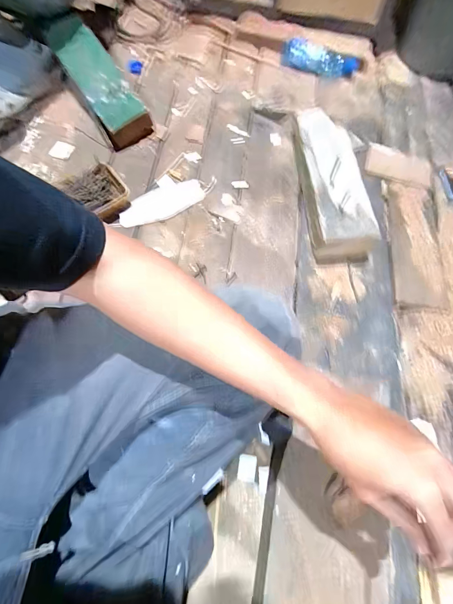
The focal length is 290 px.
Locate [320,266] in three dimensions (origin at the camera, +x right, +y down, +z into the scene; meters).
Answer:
(0.198, -0.075, 0.607)

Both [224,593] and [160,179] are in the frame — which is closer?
[224,593]

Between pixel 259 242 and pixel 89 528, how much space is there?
53.7 cm

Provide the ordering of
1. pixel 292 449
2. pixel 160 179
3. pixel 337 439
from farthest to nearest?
pixel 160 179
pixel 292 449
pixel 337 439

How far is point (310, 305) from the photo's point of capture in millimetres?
575

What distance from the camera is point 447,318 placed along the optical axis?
56.0 centimetres

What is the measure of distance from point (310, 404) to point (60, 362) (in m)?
0.250

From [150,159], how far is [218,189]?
0.674ft

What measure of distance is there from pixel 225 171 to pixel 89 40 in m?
0.549

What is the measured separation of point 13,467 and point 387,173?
869mm

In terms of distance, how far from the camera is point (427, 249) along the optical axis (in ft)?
2.058

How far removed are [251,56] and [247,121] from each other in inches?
12.37

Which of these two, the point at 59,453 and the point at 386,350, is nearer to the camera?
the point at 59,453

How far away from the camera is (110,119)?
732 millimetres

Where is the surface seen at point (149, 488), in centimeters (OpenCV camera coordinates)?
(-8.7, 21.2, 32.8)

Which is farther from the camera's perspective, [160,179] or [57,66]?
[57,66]

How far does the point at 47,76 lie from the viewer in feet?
2.634

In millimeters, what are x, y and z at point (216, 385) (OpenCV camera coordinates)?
(-10, 83, 285)

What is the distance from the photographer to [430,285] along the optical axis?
59.1 cm

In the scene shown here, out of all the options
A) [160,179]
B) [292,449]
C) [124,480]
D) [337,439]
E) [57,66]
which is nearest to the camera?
[337,439]

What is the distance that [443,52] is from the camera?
0.800 m

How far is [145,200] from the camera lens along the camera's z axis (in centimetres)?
68.4

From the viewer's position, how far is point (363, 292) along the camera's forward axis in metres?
0.583
